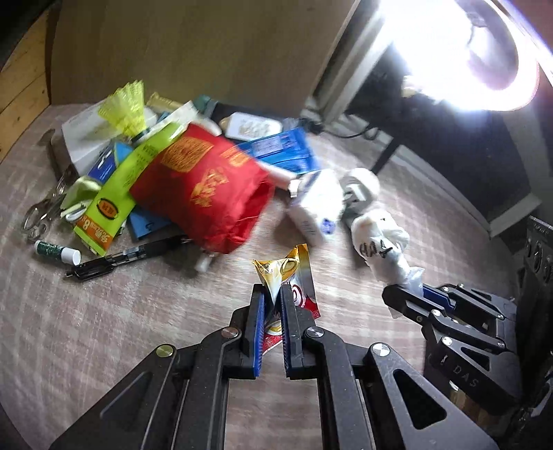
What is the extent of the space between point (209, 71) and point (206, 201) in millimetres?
206

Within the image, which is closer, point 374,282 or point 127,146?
point 127,146

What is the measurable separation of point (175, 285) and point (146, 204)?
0.245 feet

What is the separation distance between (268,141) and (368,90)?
0.27m

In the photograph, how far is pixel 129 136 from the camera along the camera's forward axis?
167 millimetres

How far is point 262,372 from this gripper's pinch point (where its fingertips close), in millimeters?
85

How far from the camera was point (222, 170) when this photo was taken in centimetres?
16.0

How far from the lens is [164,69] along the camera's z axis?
0.657 feet

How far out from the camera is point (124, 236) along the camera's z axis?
0.16m

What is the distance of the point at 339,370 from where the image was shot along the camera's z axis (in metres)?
0.06

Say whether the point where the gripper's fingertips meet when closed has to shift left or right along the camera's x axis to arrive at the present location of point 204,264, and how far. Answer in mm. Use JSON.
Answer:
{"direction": "left", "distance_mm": 58}

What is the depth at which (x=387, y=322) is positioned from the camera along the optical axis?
210mm

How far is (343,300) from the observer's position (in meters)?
0.21

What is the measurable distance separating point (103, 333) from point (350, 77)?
47.5 cm

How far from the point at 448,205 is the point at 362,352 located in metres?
0.56

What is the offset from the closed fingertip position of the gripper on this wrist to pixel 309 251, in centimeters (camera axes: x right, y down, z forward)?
(3.8, -1.8, 8.8)

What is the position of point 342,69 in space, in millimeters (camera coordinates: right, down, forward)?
(122, -289, 274)

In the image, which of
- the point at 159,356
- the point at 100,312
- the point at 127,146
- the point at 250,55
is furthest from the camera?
the point at 250,55

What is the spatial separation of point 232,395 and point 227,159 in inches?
7.75

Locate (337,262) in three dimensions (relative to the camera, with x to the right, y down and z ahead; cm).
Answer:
(7.1, 3.0, 22.4)

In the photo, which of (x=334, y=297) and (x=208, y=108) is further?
(x=208, y=108)

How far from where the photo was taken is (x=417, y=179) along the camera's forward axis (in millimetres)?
393

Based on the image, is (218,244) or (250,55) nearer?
(218,244)

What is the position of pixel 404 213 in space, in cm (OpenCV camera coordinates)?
(22.3, -3.7, 31.2)

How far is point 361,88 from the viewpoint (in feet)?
1.03

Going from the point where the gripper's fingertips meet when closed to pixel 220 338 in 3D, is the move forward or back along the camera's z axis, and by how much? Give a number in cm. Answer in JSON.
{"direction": "back", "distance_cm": 5.6}

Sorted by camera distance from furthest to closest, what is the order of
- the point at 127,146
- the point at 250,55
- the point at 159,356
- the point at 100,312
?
1. the point at 250,55
2. the point at 127,146
3. the point at 100,312
4. the point at 159,356
